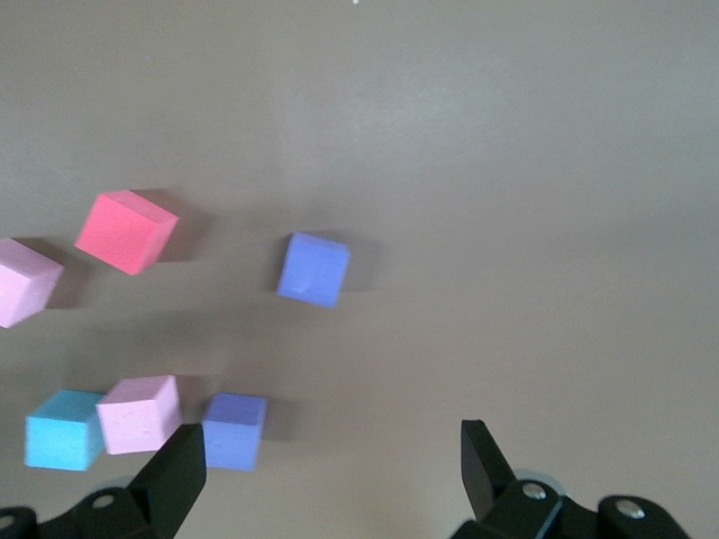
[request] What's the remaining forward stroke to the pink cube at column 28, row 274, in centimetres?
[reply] Around 27.4cm to go.
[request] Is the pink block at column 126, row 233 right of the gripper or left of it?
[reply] For the pink block at column 126, row 233, it's left.
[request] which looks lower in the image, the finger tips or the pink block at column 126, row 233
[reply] In the image, the finger tips appear lower than the pink block at column 126, row 233.
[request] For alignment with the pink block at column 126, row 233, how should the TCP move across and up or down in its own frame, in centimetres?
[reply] Move 21.5cm left and 6.7cm up.
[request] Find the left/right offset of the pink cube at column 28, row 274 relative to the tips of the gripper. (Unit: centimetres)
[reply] Something like 32.0cm left.
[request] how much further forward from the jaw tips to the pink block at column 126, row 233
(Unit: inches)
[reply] About 10.5in, forward only.
